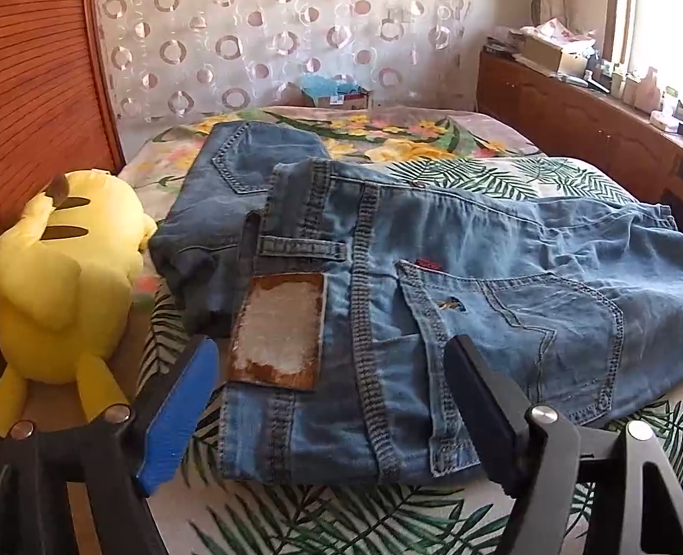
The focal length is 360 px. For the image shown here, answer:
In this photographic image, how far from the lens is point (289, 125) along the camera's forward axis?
48.35 inches

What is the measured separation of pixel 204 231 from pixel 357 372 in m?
0.15

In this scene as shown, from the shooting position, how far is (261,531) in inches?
6.22

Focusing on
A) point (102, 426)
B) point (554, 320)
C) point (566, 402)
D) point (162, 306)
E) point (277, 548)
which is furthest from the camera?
point (162, 306)

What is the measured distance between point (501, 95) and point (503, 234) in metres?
2.02

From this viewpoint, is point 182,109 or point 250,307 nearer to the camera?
point 250,307

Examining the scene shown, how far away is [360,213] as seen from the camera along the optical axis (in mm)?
242

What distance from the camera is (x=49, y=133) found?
0.61 metres

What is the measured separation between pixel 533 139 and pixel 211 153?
73.39 inches

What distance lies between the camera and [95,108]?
2.762ft

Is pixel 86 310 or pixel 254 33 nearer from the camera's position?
pixel 86 310

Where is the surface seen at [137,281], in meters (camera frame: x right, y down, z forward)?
(-0.344, 0.012, 0.550)

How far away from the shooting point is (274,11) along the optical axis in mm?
1518

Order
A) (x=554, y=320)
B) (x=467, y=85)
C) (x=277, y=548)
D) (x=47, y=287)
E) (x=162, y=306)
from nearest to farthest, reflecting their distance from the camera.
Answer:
(x=277, y=548) < (x=554, y=320) < (x=162, y=306) < (x=47, y=287) < (x=467, y=85)

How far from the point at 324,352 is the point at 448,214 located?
14.5cm

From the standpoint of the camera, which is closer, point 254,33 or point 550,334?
point 550,334

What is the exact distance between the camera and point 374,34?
5.593ft

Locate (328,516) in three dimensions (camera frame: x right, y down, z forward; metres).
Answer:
(-0.006, 0.130, 0.167)

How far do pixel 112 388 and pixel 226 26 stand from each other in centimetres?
185.7

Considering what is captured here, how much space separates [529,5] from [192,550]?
274.7cm

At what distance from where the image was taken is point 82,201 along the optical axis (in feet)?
1.54

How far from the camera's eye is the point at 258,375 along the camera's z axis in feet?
0.61

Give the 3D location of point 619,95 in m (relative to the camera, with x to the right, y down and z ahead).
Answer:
(1.393, -0.859, 1.243)
